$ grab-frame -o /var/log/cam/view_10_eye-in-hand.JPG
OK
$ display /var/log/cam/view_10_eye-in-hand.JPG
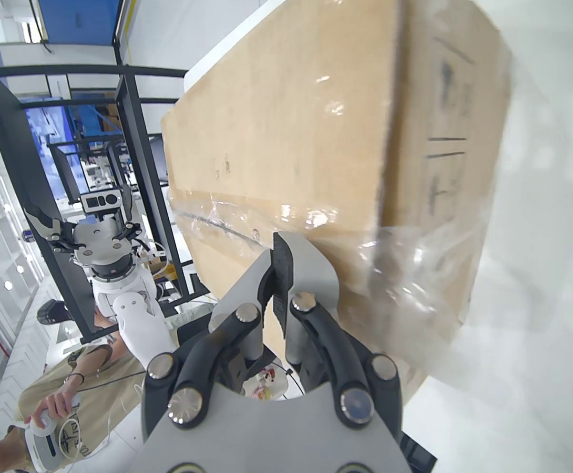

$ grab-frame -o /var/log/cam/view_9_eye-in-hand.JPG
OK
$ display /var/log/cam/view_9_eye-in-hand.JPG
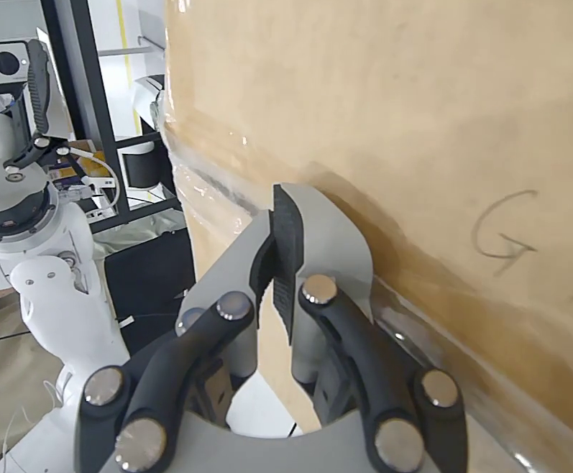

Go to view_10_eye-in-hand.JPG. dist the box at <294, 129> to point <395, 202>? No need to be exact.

61 millimeters

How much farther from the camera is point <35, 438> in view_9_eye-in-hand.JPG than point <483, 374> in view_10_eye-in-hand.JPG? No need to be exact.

255 millimeters

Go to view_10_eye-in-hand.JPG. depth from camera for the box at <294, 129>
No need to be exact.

114 millimeters

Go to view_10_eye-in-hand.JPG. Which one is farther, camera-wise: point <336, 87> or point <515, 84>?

Point <515, 84>

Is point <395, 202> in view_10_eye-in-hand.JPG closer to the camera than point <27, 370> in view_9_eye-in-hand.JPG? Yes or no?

Yes

